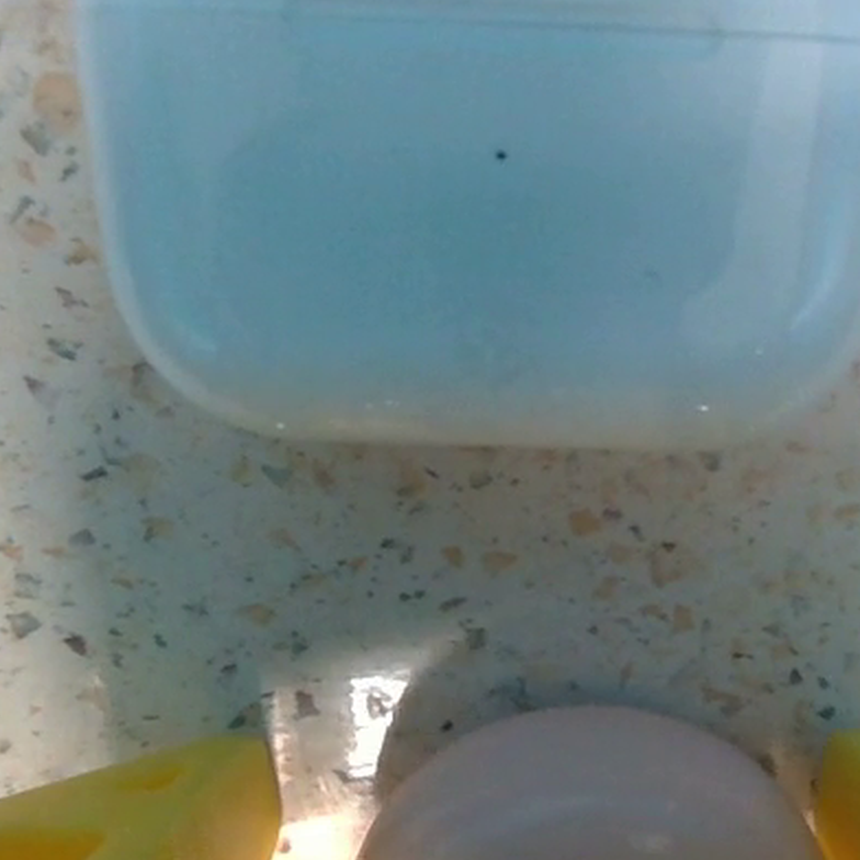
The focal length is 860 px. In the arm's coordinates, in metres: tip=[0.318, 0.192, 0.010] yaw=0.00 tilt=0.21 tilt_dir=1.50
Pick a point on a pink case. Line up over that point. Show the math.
Pink case: at (591, 854)
Spot straight below the gripper: (540, 775)
Error right in the picture ≈ 0.004 m
Error up in the picture ≈ 0.004 m
Picture right, in the arm's axes = (cos(yaw), sin(yaw)) = (cos(0.00), sin(0.00)) = (1.000, 0.000)
Picture up, in the arm's axes = (-sin(yaw), cos(yaw)) = (0.000, 1.000)
Move = error right * picture right + error up * picture up = 0.004 * (1.000, 0.000) + 0.004 * (0.000, 1.000) = (0.004, 0.004) m
Target = tip + move = (0.318, 0.192) + (0.004, 0.004) = (0.322, 0.196) m
Distance to move = sqrt(0.004^2 + 0.004^2) = 0.006 m
Lined up already (within 0.02 m)? 0.006 < 0.02, so yes
